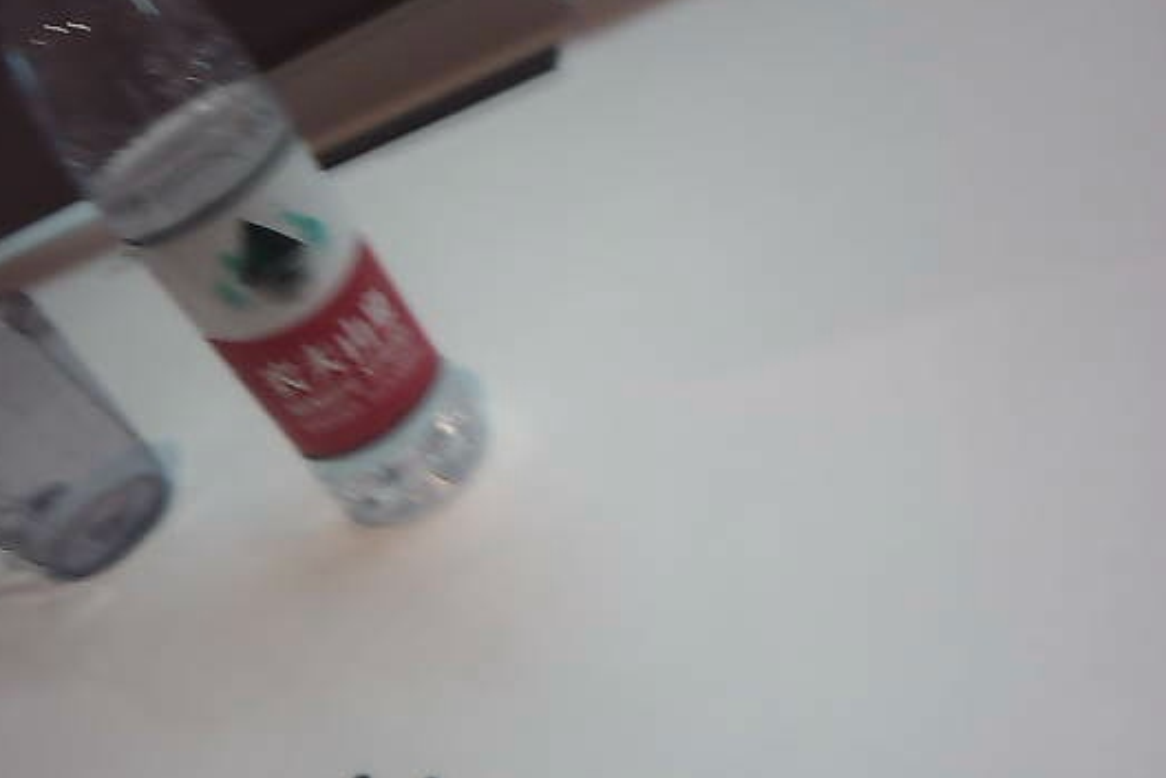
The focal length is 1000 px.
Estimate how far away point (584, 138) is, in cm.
52.6
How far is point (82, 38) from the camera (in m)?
0.259
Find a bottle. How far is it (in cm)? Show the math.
Pixel: (157, 113)
Opposite edges: (130, 245), (293, 131)
Size in the image = sqrt((293 - 130)^2 + (245 - 131)^2) = 199 px
Actual size ≈ 5.8 cm
Distance from the camera = focal length * actual size / size in the image = 1000 * 5.8 / 199 = 29.1 cm
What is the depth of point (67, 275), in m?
0.835
